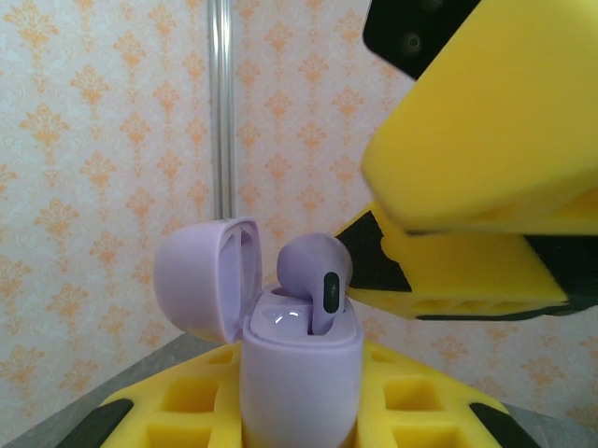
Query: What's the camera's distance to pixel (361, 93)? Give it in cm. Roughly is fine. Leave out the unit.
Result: 64
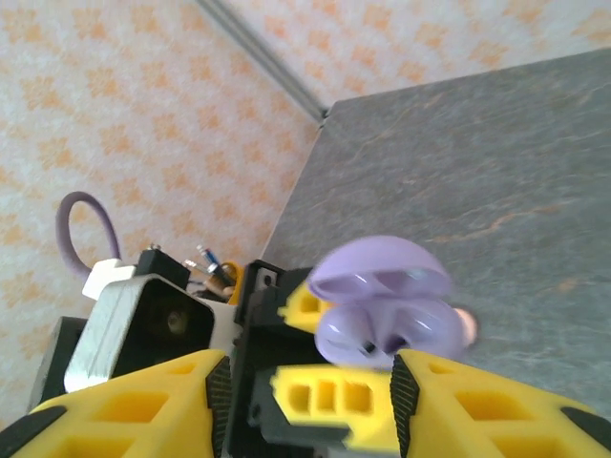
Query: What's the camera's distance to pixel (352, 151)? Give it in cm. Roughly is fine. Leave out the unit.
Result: 76
